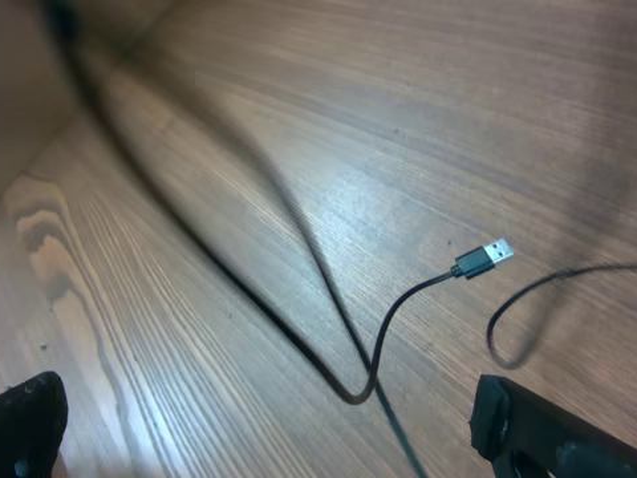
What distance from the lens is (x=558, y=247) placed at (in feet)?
1.117

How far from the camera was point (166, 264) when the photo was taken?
0.489m

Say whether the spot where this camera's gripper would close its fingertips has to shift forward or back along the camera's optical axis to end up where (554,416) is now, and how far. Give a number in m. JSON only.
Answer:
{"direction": "back", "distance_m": 0.017}

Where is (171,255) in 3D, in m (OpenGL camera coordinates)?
(-0.173, -0.020, -0.492)

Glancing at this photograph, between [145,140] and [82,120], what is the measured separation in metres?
0.200

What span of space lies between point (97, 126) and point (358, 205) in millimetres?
511

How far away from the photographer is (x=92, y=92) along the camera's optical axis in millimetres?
740

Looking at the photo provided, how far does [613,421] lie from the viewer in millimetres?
285

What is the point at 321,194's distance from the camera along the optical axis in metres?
0.447

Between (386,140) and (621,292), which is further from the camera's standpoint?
(386,140)

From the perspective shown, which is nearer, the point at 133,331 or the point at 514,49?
the point at 514,49

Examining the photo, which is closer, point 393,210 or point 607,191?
point 607,191

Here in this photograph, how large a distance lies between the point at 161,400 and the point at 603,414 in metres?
0.361

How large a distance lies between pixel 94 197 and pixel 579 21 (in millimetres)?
614

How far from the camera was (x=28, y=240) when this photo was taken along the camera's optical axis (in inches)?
24.72

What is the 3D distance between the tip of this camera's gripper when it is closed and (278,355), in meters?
0.304

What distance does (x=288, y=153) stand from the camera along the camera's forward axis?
0.490 meters

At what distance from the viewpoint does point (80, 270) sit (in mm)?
548

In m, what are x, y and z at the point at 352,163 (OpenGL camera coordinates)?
(0.034, 0.077, -0.449)

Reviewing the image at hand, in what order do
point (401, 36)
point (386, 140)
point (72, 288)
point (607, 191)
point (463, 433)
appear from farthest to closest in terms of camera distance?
point (72, 288) → point (401, 36) → point (386, 140) → point (607, 191) → point (463, 433)

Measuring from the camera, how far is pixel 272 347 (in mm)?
393

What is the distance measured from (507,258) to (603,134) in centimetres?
12.7

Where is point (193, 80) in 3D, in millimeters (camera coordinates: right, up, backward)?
(-189, 238, -629)

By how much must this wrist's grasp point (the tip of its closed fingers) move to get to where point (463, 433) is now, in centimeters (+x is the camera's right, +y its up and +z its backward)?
(11.1, -10.1, -21.6)

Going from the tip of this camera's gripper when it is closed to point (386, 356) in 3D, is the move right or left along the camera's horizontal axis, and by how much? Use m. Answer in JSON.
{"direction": "right", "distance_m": 0.064}

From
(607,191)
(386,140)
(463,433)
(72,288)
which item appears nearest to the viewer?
(463,433)

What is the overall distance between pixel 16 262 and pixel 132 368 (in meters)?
0.332
